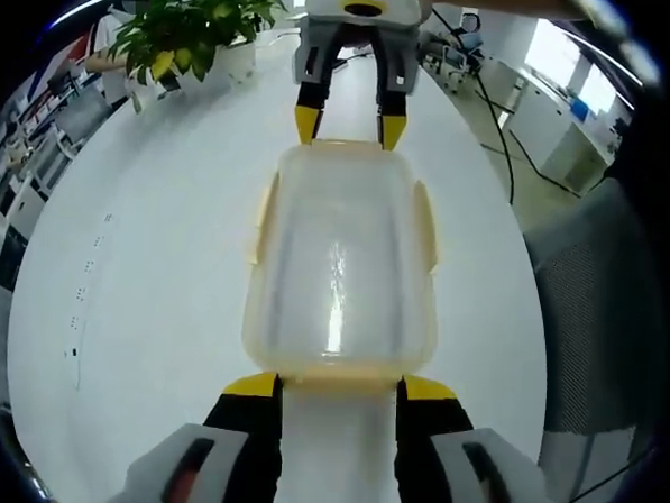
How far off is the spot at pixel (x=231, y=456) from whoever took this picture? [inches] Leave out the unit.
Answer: 1.7
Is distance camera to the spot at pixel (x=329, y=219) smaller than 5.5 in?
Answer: nope
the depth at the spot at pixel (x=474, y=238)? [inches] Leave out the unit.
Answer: 9.4
